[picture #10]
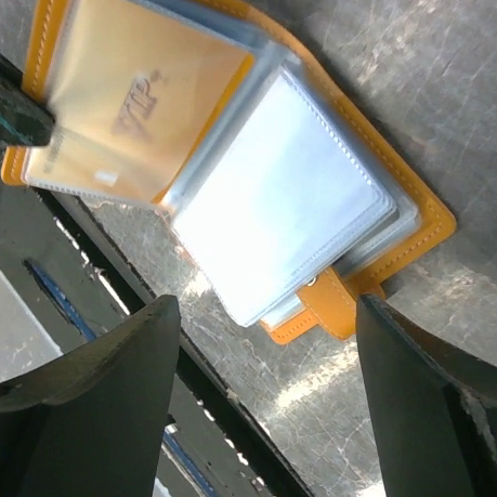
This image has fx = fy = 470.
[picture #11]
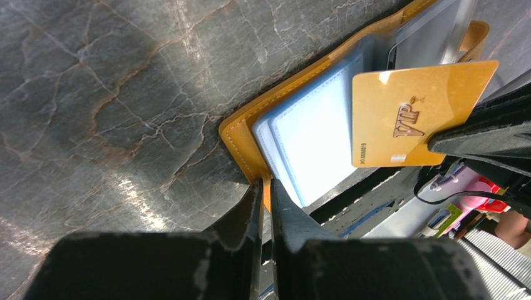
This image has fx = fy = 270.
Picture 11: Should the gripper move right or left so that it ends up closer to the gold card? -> right
